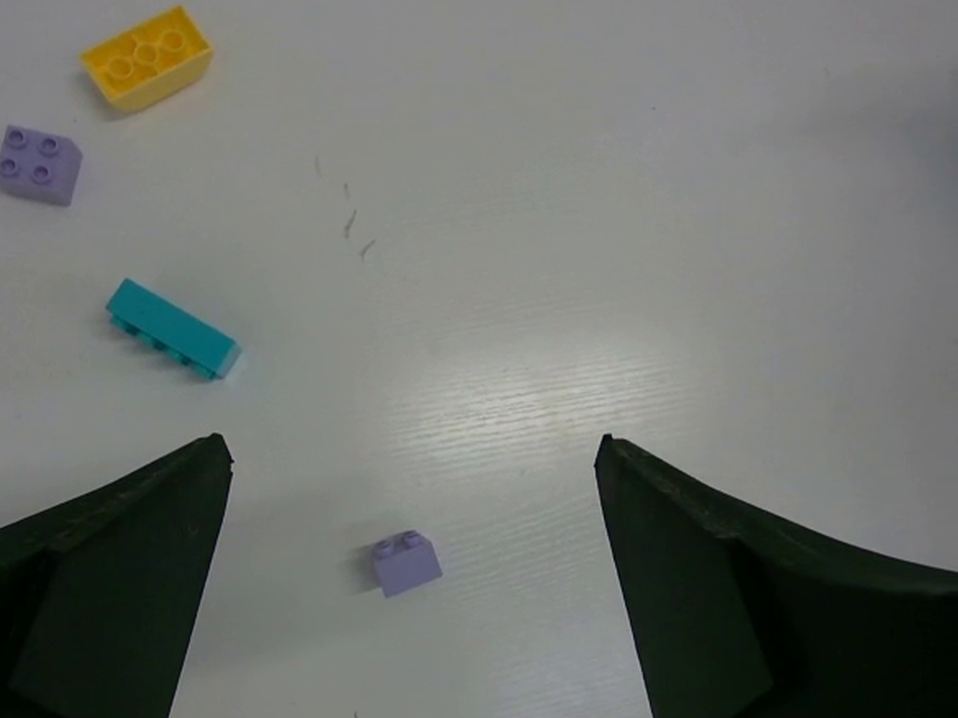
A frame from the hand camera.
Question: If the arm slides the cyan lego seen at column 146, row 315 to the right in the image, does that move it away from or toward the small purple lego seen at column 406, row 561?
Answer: toward

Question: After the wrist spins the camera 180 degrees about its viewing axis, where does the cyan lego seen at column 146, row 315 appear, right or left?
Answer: right

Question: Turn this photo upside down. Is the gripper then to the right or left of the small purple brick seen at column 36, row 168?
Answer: left

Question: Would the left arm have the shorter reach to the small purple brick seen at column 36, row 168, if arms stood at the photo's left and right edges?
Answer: yes

